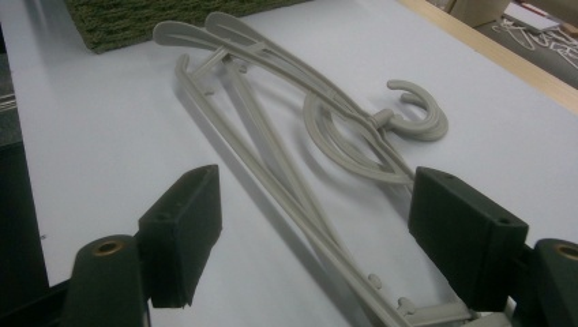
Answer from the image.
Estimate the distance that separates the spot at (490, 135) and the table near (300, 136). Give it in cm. about 19.3 cm
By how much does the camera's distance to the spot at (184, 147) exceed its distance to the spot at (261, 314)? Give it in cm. about 7.2 cm
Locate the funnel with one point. funnel not visible
